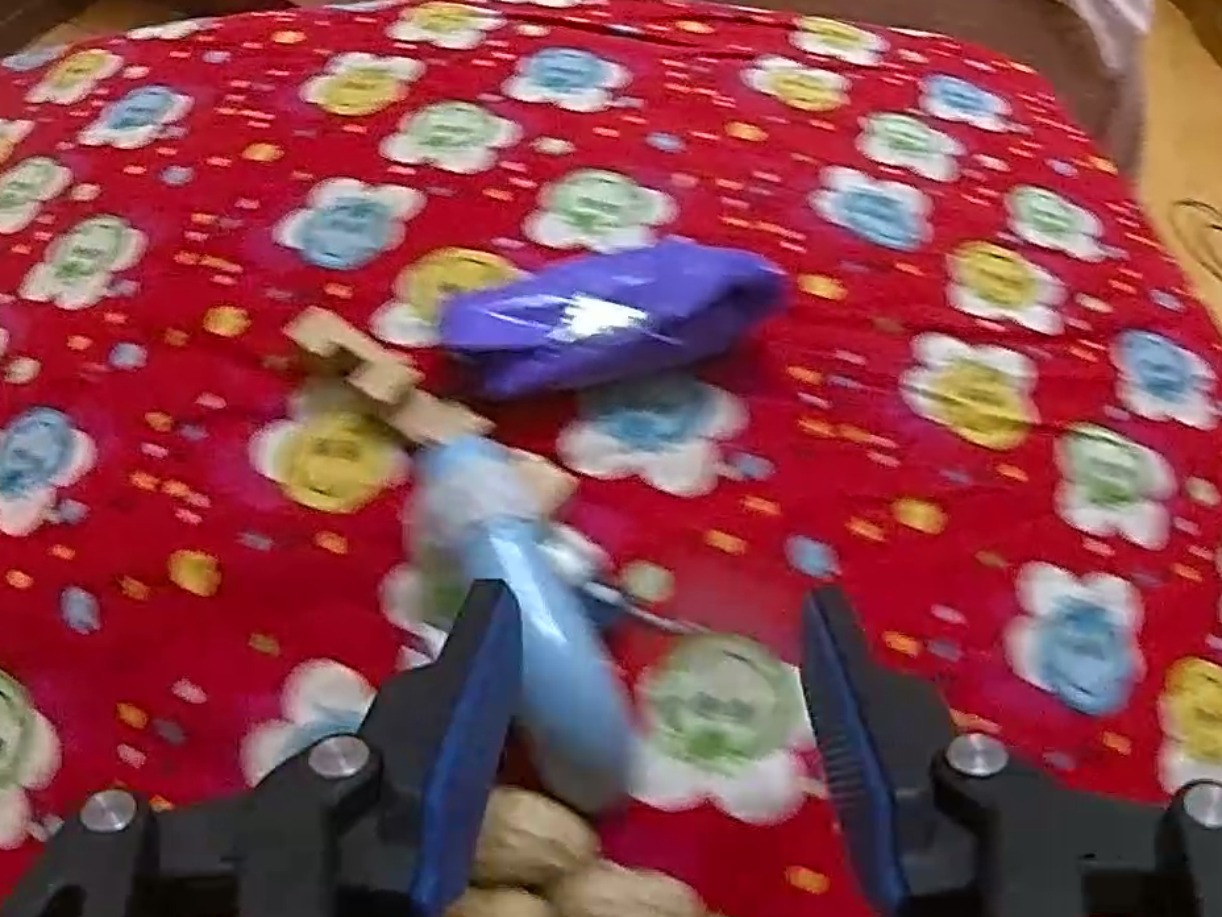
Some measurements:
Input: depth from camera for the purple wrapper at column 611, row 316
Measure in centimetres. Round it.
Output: 18 centimetres or so.
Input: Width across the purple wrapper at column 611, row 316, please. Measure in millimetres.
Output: I'd put it at 31 millimetres.
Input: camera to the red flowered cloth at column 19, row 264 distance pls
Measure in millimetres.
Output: The depth is 190 millimetres.
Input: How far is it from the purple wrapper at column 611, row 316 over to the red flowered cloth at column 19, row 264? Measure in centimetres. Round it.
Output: Around 19 centimetres, point to point.
